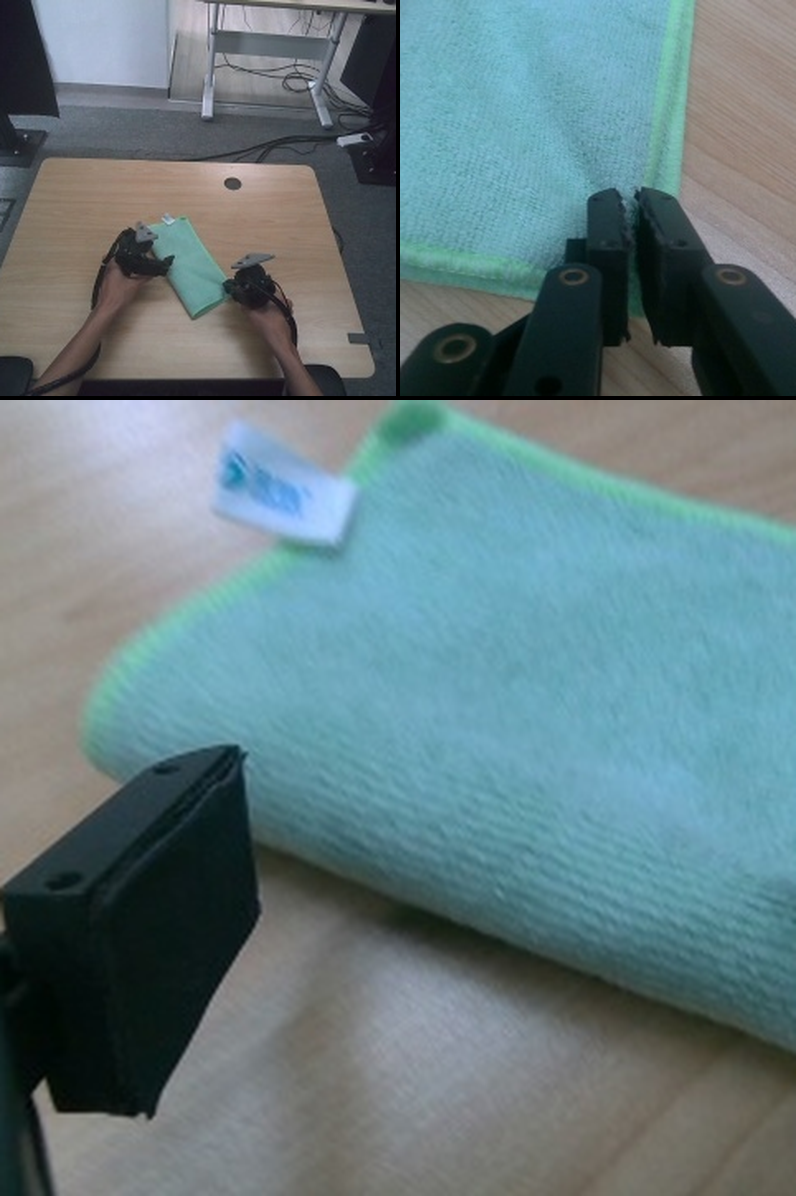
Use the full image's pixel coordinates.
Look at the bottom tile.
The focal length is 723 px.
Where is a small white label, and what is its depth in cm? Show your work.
Pixel: (286, 494)
Opposite edges: (221, 466), (349, 511)
Size in pixels = √((349 − 221)² + (511 − 466)²) = 136 px
Actual size ≈ 2.9 cm
Depth = focal length × actual size / size in pixels = 723 × 2.9 / 136 = 15.4 cm
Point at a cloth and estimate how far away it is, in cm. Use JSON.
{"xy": [648, 749], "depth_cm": 13.1}
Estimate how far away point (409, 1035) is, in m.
0.118
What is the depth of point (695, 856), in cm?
10.7
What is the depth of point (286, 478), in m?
0.164
